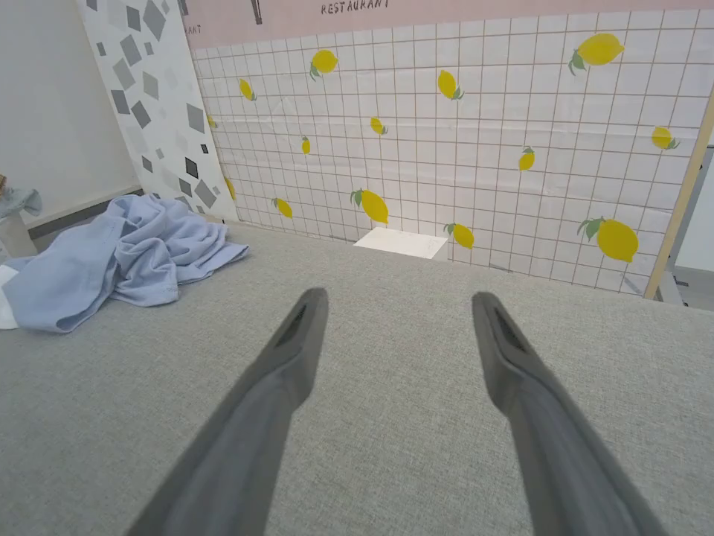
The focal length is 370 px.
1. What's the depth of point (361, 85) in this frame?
86.0 centimeters
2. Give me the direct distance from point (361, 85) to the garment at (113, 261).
68.6 centimeters
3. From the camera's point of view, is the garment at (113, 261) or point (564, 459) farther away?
the garment at (113, 261)
